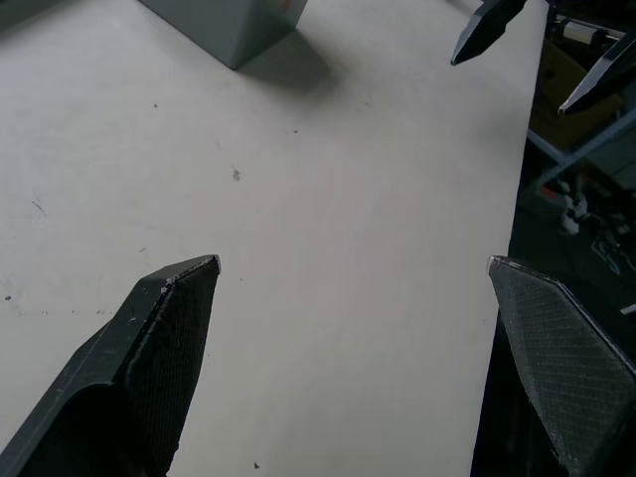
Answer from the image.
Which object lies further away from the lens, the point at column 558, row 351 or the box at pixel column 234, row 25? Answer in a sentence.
Between the point at column 558, row 351 and the box at pixel column 234, row 25, the one lying at greater depth is the box at pixel column 234, row 25.
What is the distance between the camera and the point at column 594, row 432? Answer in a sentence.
The point at column 594, row 432 has a depth from the camera of 63 mm.
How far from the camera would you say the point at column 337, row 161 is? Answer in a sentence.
The point at column 337, row 161 appears at a camera distance of 206 mm.
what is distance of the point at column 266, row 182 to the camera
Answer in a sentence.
The range from the camera to the point at column 266, row 182 is 180 mm.
